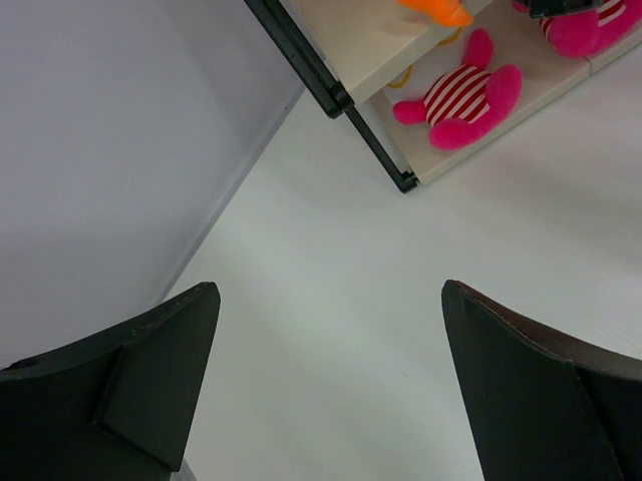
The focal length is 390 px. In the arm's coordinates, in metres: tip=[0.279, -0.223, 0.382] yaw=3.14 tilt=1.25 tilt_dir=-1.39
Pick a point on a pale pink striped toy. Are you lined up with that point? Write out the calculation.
Pale pink striped toy: pixel (468, 99)
Spot straight below the gripper: (488, 347)
Offset right in the image ~ 0.029 m, ignoring height (the point only appears left of the landing spot because of the viewpoint)
Offset up in the image ~ 0.261 m
Image right, in the arm's axes = (cos(yaw), sin(yaw)) = (cos(3.14), sin(3.14)) = (-1.000, 0.002)
Image up, in the arm's axes = (-sin(yaw), cos(yaw)) = (-0.002, -1.000)
Move = offset right * image right + offset up * image up = 0.029 * (-1.000, 0.002) + 0.261 * (-0.002, -1.000) = (-0.030, -0.261) m
Goal = tip + move = (0.279, -0.223) + (-0.030, -0.261) = (0.249, -0.484) m
Length of the move = sqrt((-0.030)**2 + (-0.261)**2) = 0.263 m
Lined up (within 0.02 m)? 0.263 >= 0.02, so no
